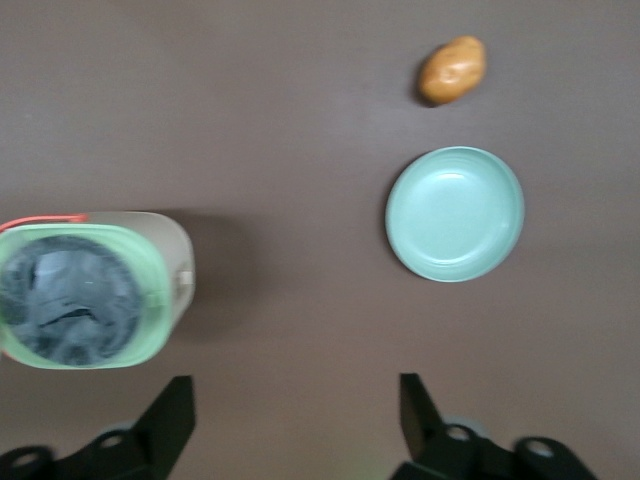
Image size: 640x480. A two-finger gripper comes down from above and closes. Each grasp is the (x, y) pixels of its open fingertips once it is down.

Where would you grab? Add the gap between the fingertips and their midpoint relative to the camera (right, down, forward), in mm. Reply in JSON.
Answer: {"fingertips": [[431, 45], [467, 98]], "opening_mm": 86, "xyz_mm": [168, -226, 514]}

